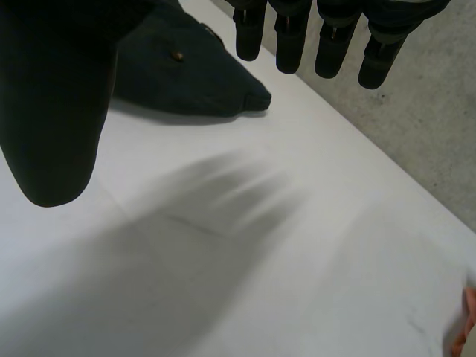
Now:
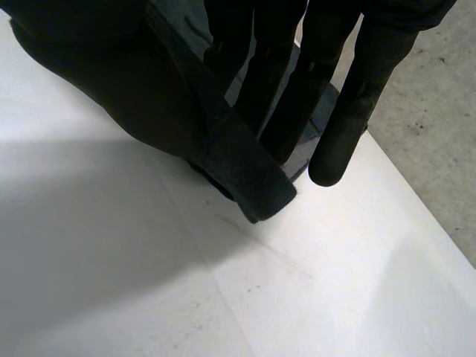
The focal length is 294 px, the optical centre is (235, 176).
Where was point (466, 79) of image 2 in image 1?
[413, 44]
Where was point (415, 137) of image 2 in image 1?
[379, 106]
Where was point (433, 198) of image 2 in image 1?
[409, 161]
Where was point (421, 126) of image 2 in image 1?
[382, 96]
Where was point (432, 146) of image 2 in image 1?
[396, 112]
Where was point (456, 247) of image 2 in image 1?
[437, 202]
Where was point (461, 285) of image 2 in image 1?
[438, 235]
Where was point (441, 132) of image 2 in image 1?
[402, 98]
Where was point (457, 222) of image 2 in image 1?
[434, 179]
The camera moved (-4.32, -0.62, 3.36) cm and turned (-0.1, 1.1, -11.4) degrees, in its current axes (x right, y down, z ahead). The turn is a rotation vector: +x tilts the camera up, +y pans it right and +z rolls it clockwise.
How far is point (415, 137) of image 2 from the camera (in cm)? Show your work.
Match in image 1: (379, 106)
Lens distortion: small
Without the rotation = (379, 106) rotated by (0.1, -1.1, 11.4) degrees = (383, 135)
Shift in x = 383 - 415 = -32 px
Pixels from centre = 383 - 235 = 148 px
Depth = (focal length * move right - pixels from centre * move ahead) / shift = (294 * (-4.32) - 148 * 3.36) / (-32) = (-1270.08 - 497.28) / (-32) = -1767.36 / (-32) = 55.2 cm
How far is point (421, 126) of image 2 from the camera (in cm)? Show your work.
Match in image 1: (382, 96)
Lens distortion: small
Without the rotation = (382, 96) rotated by (0.1, -1.1, 11.4) degrees = (388, 126)
Shift in x = 388 - 421 = -33 px
Pixels from centre = 388 - 235 = 153 px
Depth = (focal length * move right - pixels from centre * move ahead) / shift = (294 * (-4.32) - 153 * 3.36) / (-33) = (-1270.08 - 514.08) / (-33) = -1784.16 / (-33) = 54.1 cm
